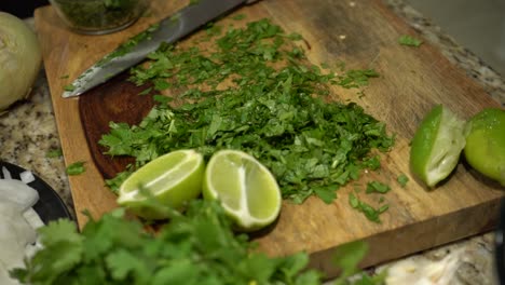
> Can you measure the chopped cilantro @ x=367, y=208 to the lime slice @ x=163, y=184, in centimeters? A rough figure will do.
The distance is about 12 cm.
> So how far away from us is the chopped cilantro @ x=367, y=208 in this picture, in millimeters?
Maybe 563 mm.
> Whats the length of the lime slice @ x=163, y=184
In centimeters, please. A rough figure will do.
I'd guess 5 cm.
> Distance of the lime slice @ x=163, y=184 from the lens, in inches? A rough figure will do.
About 22 in from the camera.
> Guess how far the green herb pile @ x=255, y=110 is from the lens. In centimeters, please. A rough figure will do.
Depth: 61 cm.
